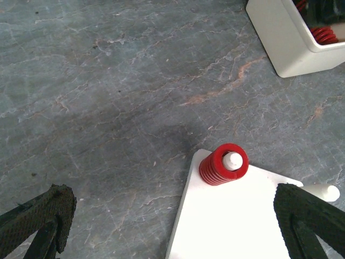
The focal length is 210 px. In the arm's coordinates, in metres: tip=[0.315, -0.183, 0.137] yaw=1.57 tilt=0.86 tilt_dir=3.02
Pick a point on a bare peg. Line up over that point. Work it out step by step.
Bare peg: pixel (323, 191)
Going straight down, the gripper lands at: (161, 215)
Gap right in the picture ≈ 0.125 m
Gap up in the picture ≈ 0.015 m
Picture right, in the arm's axes = (cos(yaw), sin(yaw)) = (cos(1.57), sin(1.57)) = (0.001, 1.000)
Picture up, in the arm's axes = (-sin(yaw), cos(yaw)) = (-1.000, 0.001)
Move = gap right × picture right + gap up × picture up = 0.125 × (0.001, 1.000) + 0.015 × (-1.000, 0.001) = (-0.015, 0.125) m
Goal = tip + move = (0.315, -0.183) + (-0.015, 0.125) = (0.300, -0.058) m
Distance to move = √((-0.015)² + 0.125²) = 0.126 m
Lined up to begin with (within 0.02 m)? 0.126 ≥ 0.02, so no
